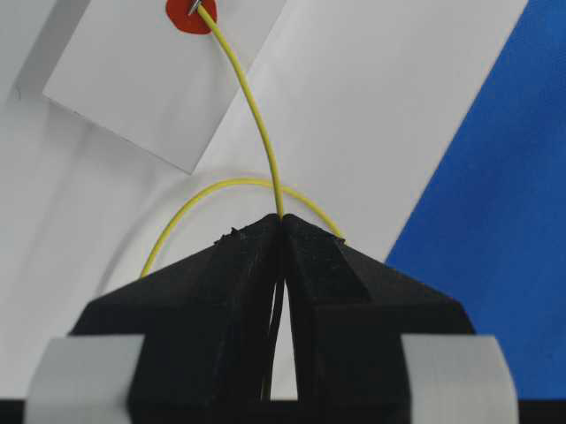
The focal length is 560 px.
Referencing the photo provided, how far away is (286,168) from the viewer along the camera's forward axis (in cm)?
21.9

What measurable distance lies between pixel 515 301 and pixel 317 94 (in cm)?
13.1

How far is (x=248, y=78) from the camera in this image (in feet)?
0.696

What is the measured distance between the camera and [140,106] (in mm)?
193

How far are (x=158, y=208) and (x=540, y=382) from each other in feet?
0.632

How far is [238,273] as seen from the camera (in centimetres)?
9.5

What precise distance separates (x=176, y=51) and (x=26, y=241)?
0.085 metres

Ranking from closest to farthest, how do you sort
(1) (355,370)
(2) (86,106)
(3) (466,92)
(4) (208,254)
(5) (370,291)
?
(1) (355,370) → (5) (370,291) → (4) (208,254) → (2) (86,106) → (3) (466,92)

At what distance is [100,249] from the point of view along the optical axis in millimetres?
204

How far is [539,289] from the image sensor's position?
10.06 inches

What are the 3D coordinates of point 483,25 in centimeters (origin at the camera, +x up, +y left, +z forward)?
(7.6, -8.7, 23.2)

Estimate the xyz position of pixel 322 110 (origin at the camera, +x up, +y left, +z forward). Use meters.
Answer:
(0.038, -0.019, 0.220)

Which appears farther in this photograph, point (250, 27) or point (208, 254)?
point (250, 27)

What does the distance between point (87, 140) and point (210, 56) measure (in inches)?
2.08

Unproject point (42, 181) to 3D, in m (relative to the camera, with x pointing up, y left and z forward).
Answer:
(0.009, 0.081, 0.197)

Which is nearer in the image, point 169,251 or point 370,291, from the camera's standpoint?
point 370,291

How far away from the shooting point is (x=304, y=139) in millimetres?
219

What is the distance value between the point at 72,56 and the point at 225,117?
0.057m

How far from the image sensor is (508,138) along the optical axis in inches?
9.60

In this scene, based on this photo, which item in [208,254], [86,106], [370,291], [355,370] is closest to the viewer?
[355,370]

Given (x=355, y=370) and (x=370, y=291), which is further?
(x=370, y=291)

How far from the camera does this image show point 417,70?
0.746ft

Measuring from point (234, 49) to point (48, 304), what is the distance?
0.370 ft
